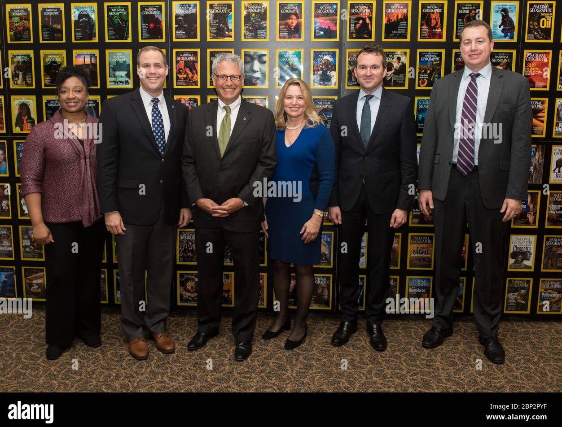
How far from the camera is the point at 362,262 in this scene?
3.91 meters

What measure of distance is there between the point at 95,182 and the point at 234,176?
3.17ft

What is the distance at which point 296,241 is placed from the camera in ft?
10.3

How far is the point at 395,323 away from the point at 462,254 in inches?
32.3

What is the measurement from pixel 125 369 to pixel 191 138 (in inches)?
62.1

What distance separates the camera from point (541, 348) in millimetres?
3353

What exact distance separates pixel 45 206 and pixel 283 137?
65.2 inches

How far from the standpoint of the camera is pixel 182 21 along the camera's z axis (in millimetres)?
3680

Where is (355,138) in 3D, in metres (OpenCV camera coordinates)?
(0.52, -0.52, 3.17)

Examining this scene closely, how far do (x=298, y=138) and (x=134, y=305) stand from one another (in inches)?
63.4

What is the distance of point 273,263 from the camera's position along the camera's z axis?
129 inches

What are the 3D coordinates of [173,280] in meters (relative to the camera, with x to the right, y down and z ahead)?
(-0.94, 0.58, 3.97)

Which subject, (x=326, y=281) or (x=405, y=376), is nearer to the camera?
(x=405, y=376)

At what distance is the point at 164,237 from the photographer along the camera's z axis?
10.4 feet

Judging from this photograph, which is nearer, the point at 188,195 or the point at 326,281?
the point at 188,195

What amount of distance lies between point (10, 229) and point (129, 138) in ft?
6.06

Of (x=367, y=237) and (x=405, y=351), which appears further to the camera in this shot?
(x=367, y=237)

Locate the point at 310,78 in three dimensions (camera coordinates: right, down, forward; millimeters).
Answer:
(242, -1101, 3695)

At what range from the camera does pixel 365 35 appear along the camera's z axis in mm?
3626

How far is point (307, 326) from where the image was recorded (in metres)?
3.67

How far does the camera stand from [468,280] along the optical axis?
3.89 meters
